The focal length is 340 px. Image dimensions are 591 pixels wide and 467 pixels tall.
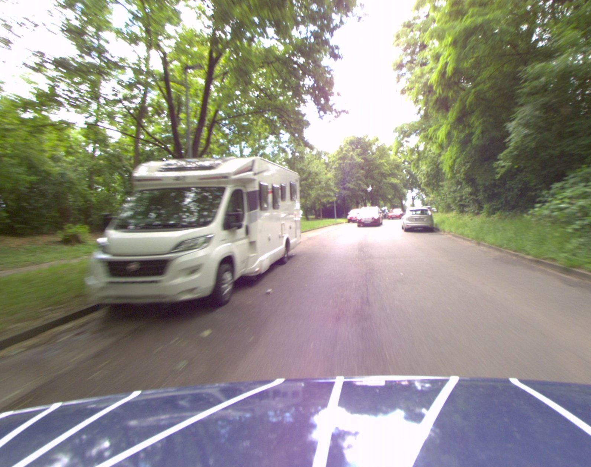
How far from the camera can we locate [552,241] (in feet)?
25.8

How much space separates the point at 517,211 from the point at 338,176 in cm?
3003

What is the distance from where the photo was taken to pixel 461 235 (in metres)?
14.2

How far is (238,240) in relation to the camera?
6.46 m

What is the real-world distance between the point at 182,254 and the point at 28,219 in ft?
52.8

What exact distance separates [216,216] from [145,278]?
1913 mm

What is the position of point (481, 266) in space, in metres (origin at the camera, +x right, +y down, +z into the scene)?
(4.83, 0.86, 8.30)

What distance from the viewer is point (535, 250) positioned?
7.99 m

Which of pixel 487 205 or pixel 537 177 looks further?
pixel 487 205

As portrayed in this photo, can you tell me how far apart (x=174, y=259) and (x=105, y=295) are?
105 cm

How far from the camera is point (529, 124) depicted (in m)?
8.38

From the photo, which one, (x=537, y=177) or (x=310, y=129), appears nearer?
(x=537, y=177)

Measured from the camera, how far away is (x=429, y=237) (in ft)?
52.2

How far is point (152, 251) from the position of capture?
5308 millimetres

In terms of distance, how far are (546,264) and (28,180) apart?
19.5 meters

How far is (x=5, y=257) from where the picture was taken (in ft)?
48.5

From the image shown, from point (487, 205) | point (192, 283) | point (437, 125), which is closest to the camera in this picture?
point (192, 283)

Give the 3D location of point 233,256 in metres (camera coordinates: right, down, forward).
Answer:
(-1.08, 0.39, 6.35)

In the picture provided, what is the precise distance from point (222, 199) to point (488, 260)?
753 cm

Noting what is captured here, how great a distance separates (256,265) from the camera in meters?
7.16

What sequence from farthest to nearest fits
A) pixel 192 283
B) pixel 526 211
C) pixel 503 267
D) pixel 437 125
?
pixel 437 125, pixel 526 211, pixel 503 267, pixel 192 283

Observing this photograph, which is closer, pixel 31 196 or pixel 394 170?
pixel 31 196

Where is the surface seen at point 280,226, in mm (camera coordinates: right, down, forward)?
(-337, -208, 9198)
